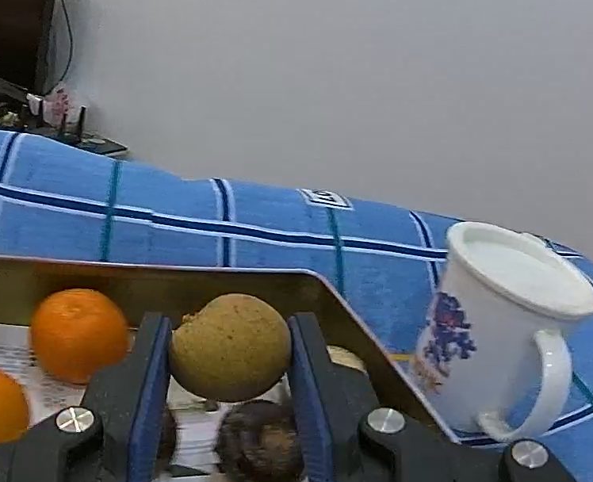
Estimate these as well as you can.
At what distance from the camera does the oranges located at 81,334 appear, in cm?
Looks like 20.0cm.
What depth would a depth sensor at the camera report for the spot at 167,311, in cm?
The spot at 167,311 sits about 26.0cm away.
how far away is the spot at 564,274 from the camera in this shot
Report lengths in cm.
27.0cm.
distance from the spot at 517,240 to the oranges located at 81,334, in cm?
About 25.9cm.
Judging from the image, how far is the spot at 195,146 from the spot at 164,209, in cm?
roughly 117.1cm
If you measured from the camera, would the spot at 59,154 or the spot at 570,319 be closer?
The nearer one is the spot at 570,319.
I want to know how far the spot at 195,146 is from the camera. Report lengths in cm.
Estimated at 142.5cm.
Depth to the spot at 517,240, please. Report lengths in cm.
About 29.4cm.
